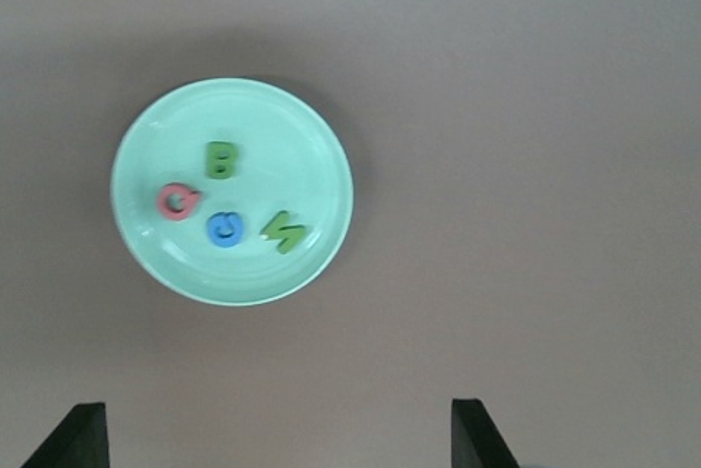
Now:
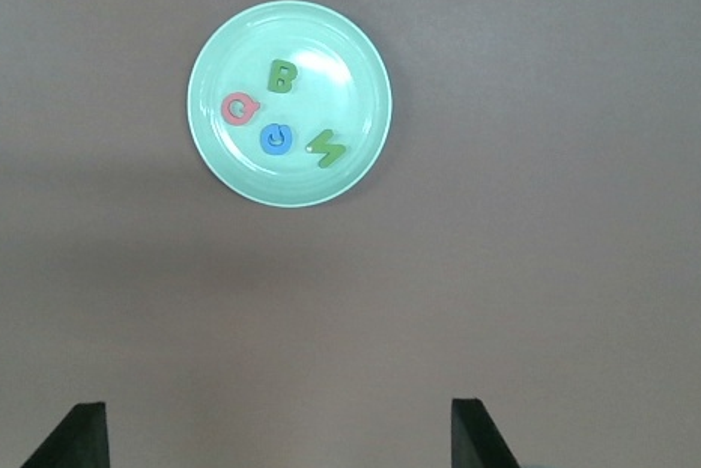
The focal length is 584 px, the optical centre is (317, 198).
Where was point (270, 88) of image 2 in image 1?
[208, 173]
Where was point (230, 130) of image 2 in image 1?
[170, 226]
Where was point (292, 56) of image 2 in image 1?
[229, 135]
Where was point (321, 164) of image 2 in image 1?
[280, 250]
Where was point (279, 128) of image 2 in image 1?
[226, 217]
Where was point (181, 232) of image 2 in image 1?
[135, 337]
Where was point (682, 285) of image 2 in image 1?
[689, 321]
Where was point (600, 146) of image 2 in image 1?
[594, 190]
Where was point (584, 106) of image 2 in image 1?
[572, 149]
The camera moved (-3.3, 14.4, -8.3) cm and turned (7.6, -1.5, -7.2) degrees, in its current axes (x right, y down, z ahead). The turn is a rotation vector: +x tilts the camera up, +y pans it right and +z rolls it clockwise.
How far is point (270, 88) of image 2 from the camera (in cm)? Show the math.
Same point in image 1: (208, 173)
Lens distortion: small
With the camera's turn undone = (208, 173) rotated by (-7.6, 1.5, 7.2) degrees = (223, 238)
Parallax in y = 238 - 88 = 150 px
Pixels from centre = 238 - 198 = 40 px
Depth = (focal length · move down - pixels from centre · move ahead) / parallax = (584 · 14.4 - 40 · (-8.3)) / 150 = (8409.6 - (-332)) / 150 = 8741.6 / 150 = 58.3 cm
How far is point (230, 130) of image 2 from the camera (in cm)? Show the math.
Same point in image 1: (170, 226)
Lens distortion: small
With the camera's turn undone = (170, 226) rotated by (-7.6, 1.5, 7.2) degrees = (177, 286)
Parallax in y = 286 - 130 = 156 px
Pixels from centre = 286 - 198 = 88 px
Depth = (focal length · move down - pixels from centre · move ahead) / parallax = (584 · 14.4 - 88 · (-8.3)) / 156 = (8409.6 - (-730.4)) / 156 = 9140 / 156 = 58.6 cm
